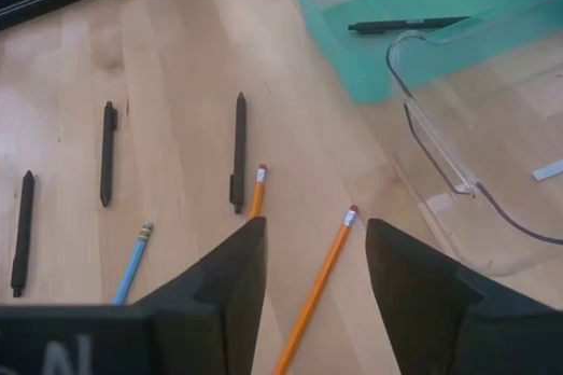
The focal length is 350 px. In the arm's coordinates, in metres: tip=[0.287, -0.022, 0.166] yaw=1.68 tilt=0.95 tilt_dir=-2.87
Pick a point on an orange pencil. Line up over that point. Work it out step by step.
Orange pencil: pixel (321, 282)
Where the gripper would land: (351, 333)
Error right in the picture ≈ -0.019 m
Error up in the picture ≈ 0.036 m
Picture right, in the arm's axes = (cos(yaw), sin(yaw)) = (cos(1.68), sin(1.68)) = (-0.109, 0.994)
Picture up, in the arm's axes = (-sin(yaw), cos(yaw)) = (-0.994, -0.109)
Move = error right × picture right + error up × picture up = -0.019 × (-0.109, 0.994) + 0.036 × (-0.994, -0.109) = (-0.034, -0.023) m
Target = tip + move = (0.287, -0.022) + (-0.034, -0.023) = (0.253, -0.045) m
Distance to move = √((-0.034)² + (-0.023)²) = 0.041 m
Already lined up (within 0.02 m)? 0.041 ≥ 0.02, so no
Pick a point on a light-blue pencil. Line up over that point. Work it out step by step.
Light-blue pencil: pixel (131, 268)
Where the gripper would land: (351, 333)
Error right in the picture ≈ -0.185 m
Error up in the picture ≈ 0.055 m
Picture right, in the arm's axes = (cos(yaw), sin(yaw)) = (cos(1.68), sin(1.68)) = (-0.109, 0.994)
Picture up, in the arm's axes = (-sin(yaw), cos(yaw)) = (-0.994, -0.109)
Move = error right × picture right + error up × picture up = -0.185 × (-0.109, 0.994) + 0.055 × (-0.994, -0.109) = (-0.035, -0.190) m
Target = tip + move = (0.287, -0.022) + (-0.035, -0.190) = (0.252, -0.212) m
Distance to move = √((-0.035)² + (-0.190)²) = 0.193 m
Already lined up (within 0.02 m)? 0.193 ≥ 0.02, so no
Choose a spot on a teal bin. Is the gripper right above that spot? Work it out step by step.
Teal bin: pixel (335, 7)
Where the gripper would land: (351, 333)
Error right in the picture ≈ 0.016 m, ignoring height (the point only appears left of the landing spot because of the viewpoint)
Error up in the picture ≈ 0.375 m
Picture right, in the arm's axes = (cos(yaw), sin(yaw)) = (cos(1.68), sin(1.68)) = (-0.109, 0.994)
Picture up, in the arm's axes = (-sin(yaw), cos(yaw)) = (-0.994, -0.109)
Move = error right × picture right + error up × picture up = 0.016 × (-0.109, 0.994) + 0.375 × (-0.994, -0.109) = (-0.374, -0.025) m
Target = tip + move = (0.287, -0.022) + (-0.374, -0.025) = (-0.087, -0.047) m
Distance to move = √((-0.374)² + (-0.025)²) = 0.375 m
Lined up (within 0.02 m)? 0.375 ≥ 0.02, so no
